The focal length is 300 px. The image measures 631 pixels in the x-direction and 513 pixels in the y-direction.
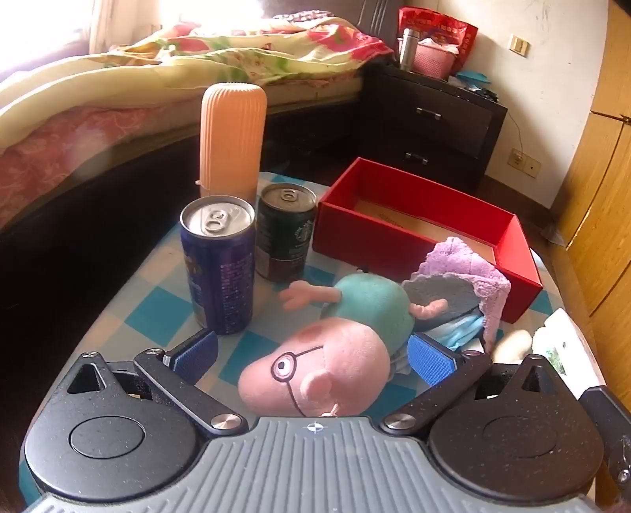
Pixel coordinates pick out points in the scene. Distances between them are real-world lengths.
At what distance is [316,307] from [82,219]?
0.364 meters

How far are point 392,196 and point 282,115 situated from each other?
40.0cm

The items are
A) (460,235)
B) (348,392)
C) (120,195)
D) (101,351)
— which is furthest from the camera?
(460,235)

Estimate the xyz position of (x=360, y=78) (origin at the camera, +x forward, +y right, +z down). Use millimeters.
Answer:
(935, 174, -708)

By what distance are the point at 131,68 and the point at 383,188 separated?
443 mm

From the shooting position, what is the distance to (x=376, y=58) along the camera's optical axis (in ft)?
2.993

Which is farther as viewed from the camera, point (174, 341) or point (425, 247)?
point (425, 247)

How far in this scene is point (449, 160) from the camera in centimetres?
98.2

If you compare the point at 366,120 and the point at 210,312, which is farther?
the point at 366,120

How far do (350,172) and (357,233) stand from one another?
0.129 meters

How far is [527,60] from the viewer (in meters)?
0.824

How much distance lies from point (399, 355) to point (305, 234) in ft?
0.456

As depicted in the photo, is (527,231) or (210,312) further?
(527,231)

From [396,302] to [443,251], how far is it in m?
0.096

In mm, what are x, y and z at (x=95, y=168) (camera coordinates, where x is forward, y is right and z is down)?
(326, -317, -144)

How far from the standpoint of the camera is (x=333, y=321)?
0.203 metres

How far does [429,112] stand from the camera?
912 millimetres

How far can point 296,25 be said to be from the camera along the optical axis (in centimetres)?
100.2

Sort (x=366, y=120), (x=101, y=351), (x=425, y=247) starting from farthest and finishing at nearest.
(x=366, y=120) → (x=425, y=247) → (x=101, y=351)

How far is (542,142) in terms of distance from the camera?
99.7cm

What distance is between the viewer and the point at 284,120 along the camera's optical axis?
0.694 metres

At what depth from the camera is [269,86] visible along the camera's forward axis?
0.569 meters

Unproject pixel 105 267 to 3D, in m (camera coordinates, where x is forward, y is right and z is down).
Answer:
(0.350, -0.301, 0.000)
